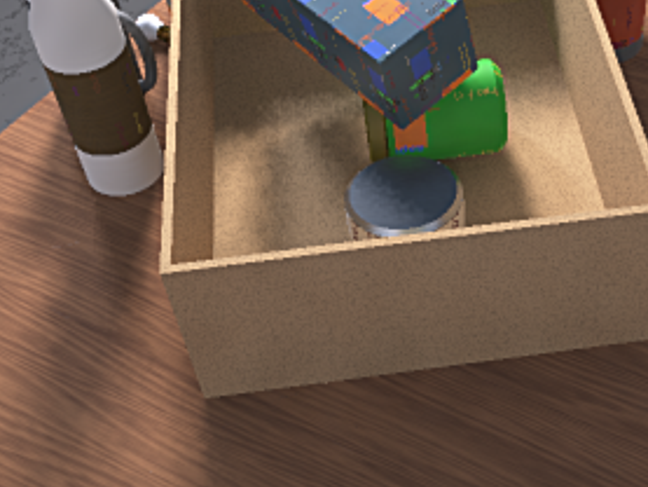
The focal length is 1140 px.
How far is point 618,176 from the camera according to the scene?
0.77m

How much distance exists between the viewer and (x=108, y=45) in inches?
32.40

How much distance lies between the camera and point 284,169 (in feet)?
2.95

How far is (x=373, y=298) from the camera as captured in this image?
69.7 cm

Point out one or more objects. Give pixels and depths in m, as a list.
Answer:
- box (349, 3): 0.800 m
- can (403, 197): 0.810 m

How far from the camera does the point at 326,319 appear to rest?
27.87 inches

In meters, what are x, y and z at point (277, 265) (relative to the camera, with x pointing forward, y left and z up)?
(0.672, 0.027, -0.013)

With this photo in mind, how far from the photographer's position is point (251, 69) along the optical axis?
39.16 inches

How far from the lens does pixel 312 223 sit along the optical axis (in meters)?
0.85

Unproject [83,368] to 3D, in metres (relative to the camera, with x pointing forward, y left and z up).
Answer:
(0.788, 0.162, -0.085)

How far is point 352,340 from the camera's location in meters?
0.72
